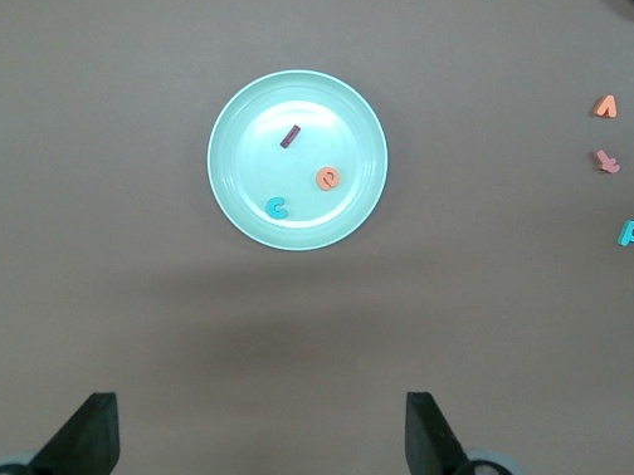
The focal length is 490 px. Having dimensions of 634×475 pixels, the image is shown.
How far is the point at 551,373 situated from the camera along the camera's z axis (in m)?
0.62

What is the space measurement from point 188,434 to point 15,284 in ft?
0.90

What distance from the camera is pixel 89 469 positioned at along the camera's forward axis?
128 millimetres

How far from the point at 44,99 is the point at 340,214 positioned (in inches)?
13.99

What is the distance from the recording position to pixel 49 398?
58.0 cm

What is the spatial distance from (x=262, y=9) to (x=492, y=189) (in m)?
0.33

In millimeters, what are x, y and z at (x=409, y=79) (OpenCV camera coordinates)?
(104, -179, 549)

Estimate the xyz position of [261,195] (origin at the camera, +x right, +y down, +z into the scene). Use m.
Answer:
(-0.064, -0.048, 0.550)

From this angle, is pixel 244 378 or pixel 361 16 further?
pixel 244 378

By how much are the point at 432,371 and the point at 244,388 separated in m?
0.23

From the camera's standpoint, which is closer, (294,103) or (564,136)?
(294,103)

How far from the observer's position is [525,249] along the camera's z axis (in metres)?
0.59

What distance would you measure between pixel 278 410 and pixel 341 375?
0.291ft

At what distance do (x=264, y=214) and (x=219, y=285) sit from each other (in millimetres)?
102

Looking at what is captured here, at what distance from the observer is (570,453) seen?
63.9 centimetres

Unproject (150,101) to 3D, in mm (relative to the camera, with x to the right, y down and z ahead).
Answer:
(-187, -153, 531)

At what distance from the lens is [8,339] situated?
0.56 meters

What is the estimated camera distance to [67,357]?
1.880 ft

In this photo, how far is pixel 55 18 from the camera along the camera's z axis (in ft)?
1.67

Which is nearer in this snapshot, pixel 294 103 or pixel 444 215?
pixel 294 103

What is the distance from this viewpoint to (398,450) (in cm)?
62.2
